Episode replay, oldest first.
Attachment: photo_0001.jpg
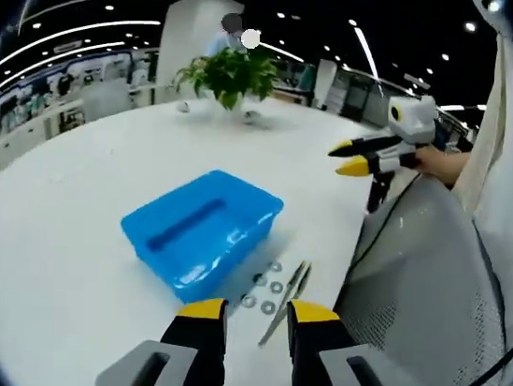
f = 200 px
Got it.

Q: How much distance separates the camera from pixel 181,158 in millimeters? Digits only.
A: 430
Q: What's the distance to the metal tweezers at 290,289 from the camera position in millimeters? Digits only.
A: 205
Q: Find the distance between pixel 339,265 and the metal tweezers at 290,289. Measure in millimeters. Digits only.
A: 85
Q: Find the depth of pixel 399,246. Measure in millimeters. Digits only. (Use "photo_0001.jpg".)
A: 226
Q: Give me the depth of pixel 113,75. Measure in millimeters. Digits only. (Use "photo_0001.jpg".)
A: 2241
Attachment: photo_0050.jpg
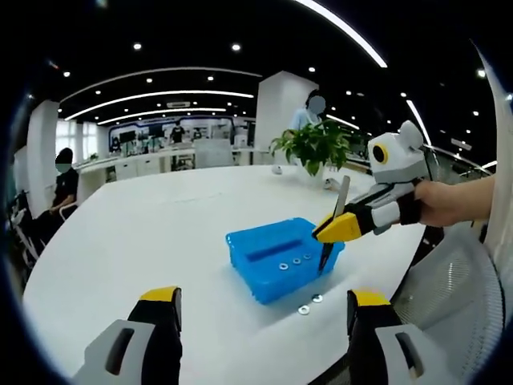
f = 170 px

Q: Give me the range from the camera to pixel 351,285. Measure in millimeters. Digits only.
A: 238
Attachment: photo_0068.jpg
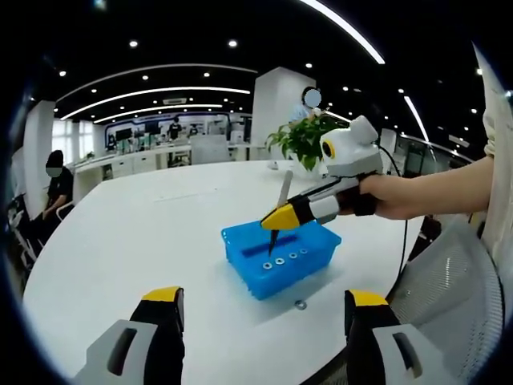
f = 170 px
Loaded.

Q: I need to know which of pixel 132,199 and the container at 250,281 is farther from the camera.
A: pixel 132,199
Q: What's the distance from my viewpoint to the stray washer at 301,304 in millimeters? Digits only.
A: 200
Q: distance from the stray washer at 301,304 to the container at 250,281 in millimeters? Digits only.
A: 78
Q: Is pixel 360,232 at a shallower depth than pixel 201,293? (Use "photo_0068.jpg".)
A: No
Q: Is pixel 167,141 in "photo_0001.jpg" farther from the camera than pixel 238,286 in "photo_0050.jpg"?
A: Yes
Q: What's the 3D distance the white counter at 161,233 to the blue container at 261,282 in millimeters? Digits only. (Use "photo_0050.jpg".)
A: 285
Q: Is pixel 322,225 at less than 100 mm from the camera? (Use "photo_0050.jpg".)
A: No
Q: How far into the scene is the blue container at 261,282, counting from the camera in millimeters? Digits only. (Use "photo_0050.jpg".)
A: 182
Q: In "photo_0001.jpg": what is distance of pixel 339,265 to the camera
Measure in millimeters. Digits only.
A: 243
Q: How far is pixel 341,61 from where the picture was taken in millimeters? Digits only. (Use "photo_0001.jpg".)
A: 3848
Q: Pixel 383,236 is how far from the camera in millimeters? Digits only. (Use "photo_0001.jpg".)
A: 269
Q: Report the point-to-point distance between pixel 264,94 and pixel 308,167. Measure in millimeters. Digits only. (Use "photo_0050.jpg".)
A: 3152
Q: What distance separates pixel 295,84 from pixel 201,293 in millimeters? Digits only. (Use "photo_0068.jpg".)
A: 3551
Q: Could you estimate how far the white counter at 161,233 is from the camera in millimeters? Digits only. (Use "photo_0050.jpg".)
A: 336
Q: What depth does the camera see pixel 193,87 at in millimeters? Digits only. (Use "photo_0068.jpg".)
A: 3337
